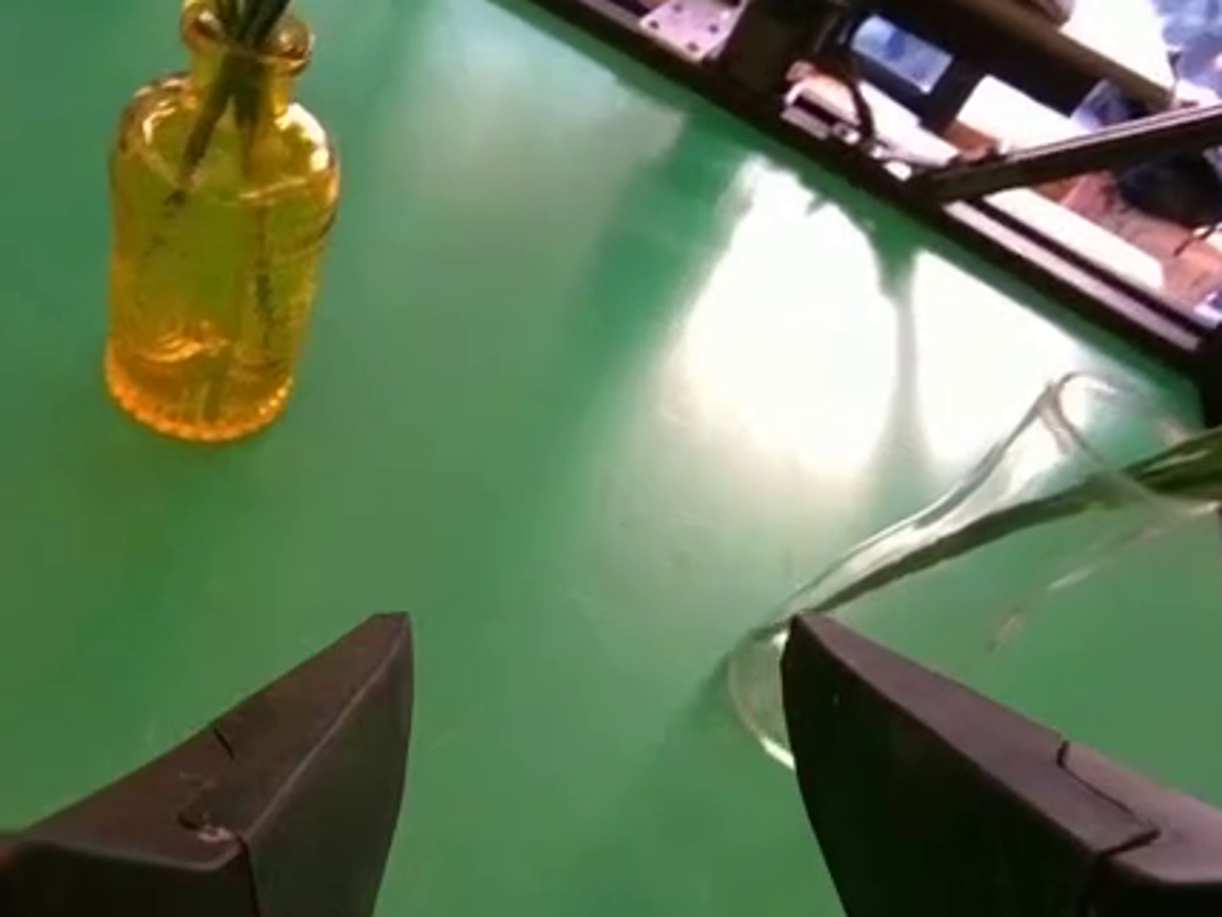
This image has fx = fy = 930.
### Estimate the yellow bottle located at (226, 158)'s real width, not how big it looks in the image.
Approx. 61 mm.

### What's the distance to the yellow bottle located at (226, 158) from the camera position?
Approx. 257 mm.

